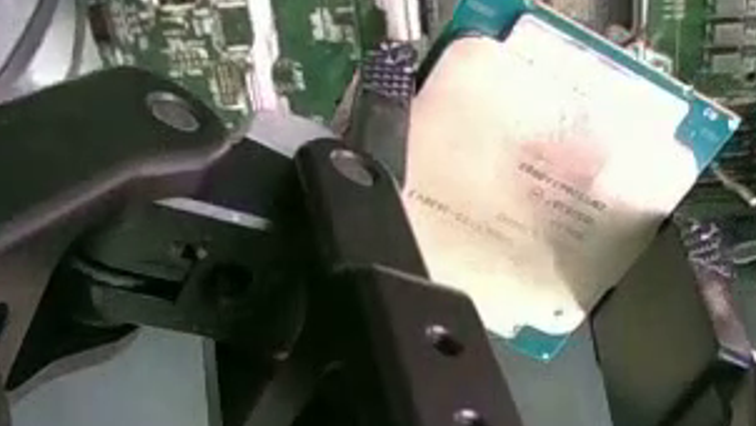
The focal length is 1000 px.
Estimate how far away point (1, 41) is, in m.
0.352
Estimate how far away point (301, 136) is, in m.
0.123
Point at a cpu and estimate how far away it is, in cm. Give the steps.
Position in the image: (559, 174)
Endpoints: (408, 105), (647, 243)
Apparent span = √((647 − 408)² + (243 − 105)²) = 276 px
Real span ≈ 4.2 cm
Depth = focal length × real span ÷ apparent span = 1000 × 4.2 ÷ 276 = 15.2 cm
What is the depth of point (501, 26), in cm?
13.4
